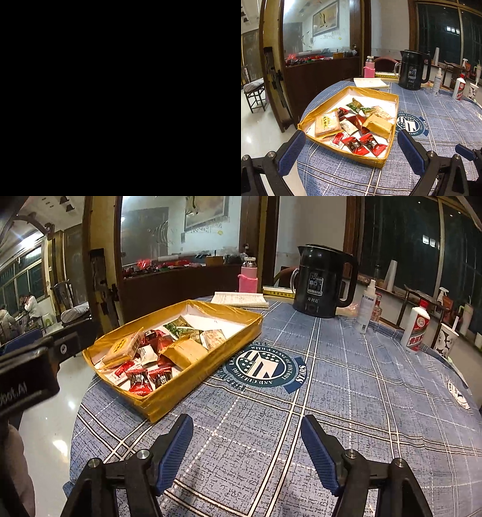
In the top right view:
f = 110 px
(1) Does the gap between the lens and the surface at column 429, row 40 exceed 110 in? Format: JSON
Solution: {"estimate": false}
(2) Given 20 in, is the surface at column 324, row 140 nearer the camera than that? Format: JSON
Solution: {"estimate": true}
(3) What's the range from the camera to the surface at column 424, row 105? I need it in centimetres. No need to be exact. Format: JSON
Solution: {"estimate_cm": 45}
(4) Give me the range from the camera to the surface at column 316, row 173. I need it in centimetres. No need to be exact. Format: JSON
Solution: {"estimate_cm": 17}
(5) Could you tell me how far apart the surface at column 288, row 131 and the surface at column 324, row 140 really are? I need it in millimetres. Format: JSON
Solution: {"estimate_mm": 1376}
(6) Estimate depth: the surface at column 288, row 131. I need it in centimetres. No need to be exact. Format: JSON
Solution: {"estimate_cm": 121}
